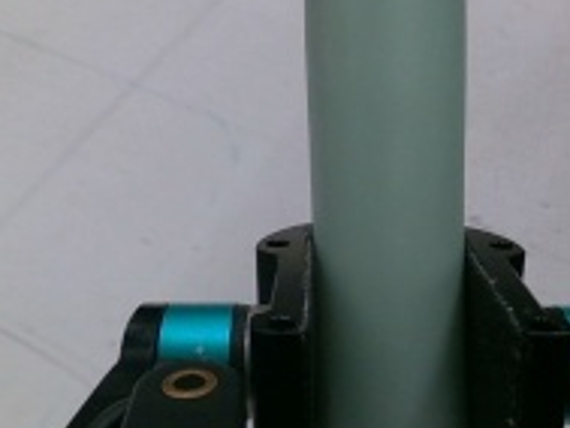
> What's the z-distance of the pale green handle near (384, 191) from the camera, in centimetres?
8.9
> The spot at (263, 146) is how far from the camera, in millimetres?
308
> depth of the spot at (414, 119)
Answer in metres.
0.088
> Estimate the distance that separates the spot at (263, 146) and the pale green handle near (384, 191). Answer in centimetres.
22.2
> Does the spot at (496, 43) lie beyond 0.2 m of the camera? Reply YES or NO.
YES.
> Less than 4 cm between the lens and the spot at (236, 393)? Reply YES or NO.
NO.
